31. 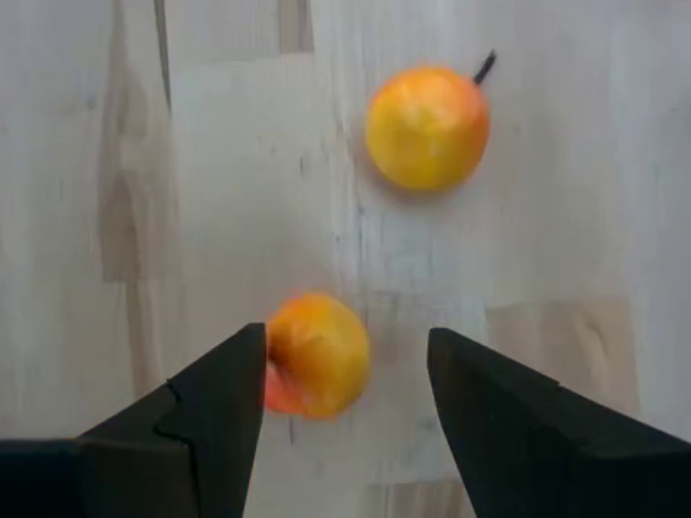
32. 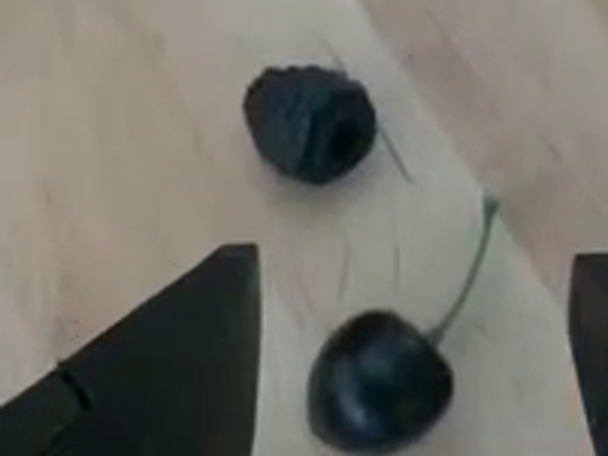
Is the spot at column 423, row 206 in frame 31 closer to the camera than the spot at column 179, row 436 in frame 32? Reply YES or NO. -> NO
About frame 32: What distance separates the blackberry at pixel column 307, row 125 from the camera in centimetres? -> Roughly 18.1cm
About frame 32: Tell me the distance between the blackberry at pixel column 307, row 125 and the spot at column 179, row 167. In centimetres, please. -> Roughly 3.1cm
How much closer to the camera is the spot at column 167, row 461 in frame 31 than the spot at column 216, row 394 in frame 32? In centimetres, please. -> 3.4cm
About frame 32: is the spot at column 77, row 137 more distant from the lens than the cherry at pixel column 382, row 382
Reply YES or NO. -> YES
